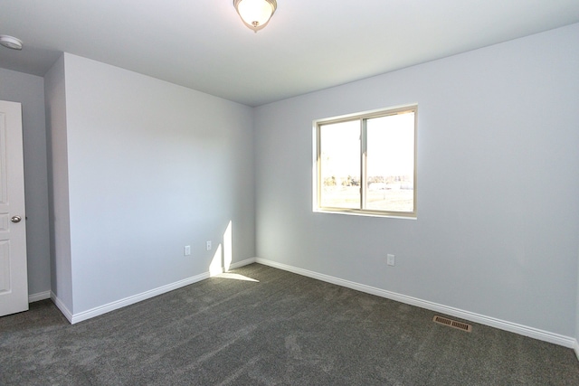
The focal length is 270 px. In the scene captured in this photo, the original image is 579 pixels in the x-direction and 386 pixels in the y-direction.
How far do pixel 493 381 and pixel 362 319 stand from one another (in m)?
1.05

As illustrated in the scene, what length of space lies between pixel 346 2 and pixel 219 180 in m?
2.78

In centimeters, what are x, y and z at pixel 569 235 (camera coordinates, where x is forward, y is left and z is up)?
(217, -223, -34)

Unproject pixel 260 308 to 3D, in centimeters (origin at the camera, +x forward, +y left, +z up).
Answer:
(288, 31, -123)

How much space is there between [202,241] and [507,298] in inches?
135

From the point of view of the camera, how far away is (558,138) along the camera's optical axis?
7.16ft

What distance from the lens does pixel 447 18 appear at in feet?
6.63

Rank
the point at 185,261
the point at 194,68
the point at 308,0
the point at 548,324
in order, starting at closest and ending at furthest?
the point at 308,0, the point at 548,324, the point at 194,68, the point at 185,261

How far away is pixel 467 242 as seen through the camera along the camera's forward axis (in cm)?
261

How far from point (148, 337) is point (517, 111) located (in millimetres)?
3722

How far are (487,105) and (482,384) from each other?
87.9 inches

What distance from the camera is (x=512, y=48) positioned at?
2.34 m

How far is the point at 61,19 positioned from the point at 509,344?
4314mm

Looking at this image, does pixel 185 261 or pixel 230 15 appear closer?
pixel 230 15

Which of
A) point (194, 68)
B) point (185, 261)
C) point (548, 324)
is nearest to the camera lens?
point (548, 324)

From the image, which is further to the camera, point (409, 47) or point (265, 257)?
point (265, 257)

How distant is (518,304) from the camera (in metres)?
2.38

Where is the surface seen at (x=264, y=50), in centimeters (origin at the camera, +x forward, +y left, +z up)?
(250, 23, 132)

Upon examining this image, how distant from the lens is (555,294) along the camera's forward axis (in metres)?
2.23

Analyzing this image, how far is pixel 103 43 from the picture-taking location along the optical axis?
2383 mm

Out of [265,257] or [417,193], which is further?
[265,257]

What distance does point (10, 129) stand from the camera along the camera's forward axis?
2742 mm

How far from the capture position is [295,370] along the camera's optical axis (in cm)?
194
